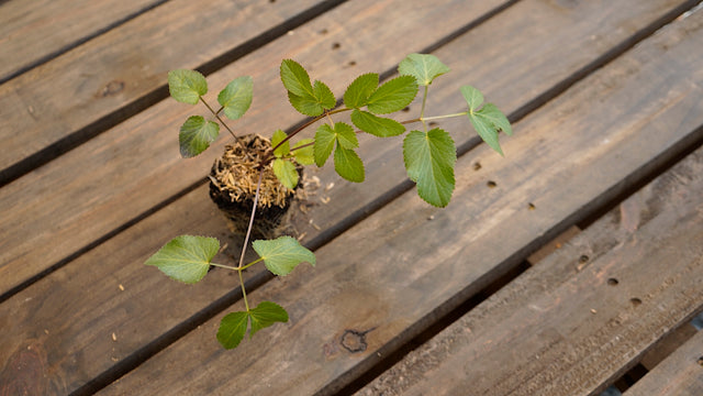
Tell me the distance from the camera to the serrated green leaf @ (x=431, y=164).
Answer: From the lens, the serrated green leaf @ (x=431, y=164) is about 504 mm away.
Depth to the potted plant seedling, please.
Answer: The camera's distance to the potted plant seedling comes out to 549 mm.
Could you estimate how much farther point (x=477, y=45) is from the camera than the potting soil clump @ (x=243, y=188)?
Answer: The depth of point (x=477, y=45) minus the depth of the potting soil clump @ (x=243, y=188) comes out to 144 mm.
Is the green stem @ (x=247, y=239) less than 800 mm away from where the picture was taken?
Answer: yes
